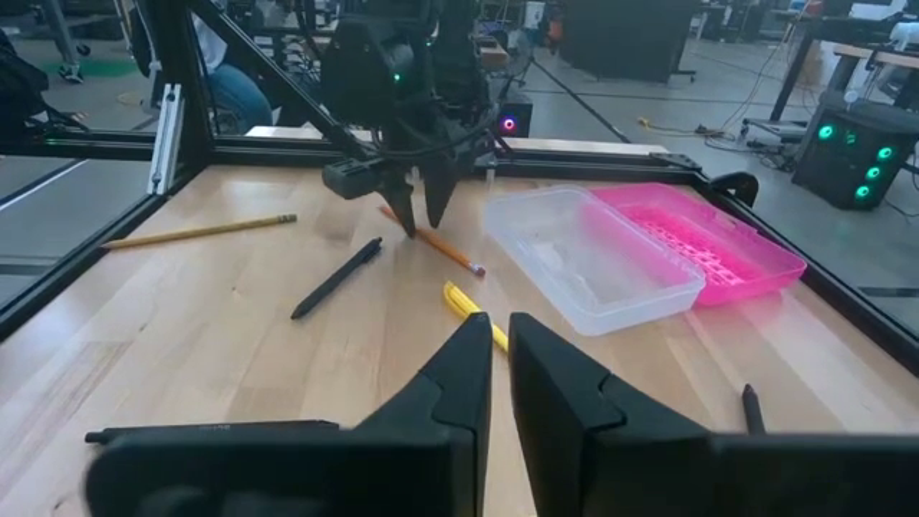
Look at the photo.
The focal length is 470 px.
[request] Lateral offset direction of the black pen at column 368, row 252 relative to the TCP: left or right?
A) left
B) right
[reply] A)
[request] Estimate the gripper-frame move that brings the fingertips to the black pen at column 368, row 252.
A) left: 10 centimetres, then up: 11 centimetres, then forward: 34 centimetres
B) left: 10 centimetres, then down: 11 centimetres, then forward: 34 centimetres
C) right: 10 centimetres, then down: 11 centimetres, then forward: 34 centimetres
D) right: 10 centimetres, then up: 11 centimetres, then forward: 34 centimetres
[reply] B)
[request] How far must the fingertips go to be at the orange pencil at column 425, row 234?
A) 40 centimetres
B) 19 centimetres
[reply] A)
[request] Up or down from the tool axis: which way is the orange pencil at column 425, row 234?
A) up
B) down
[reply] B)
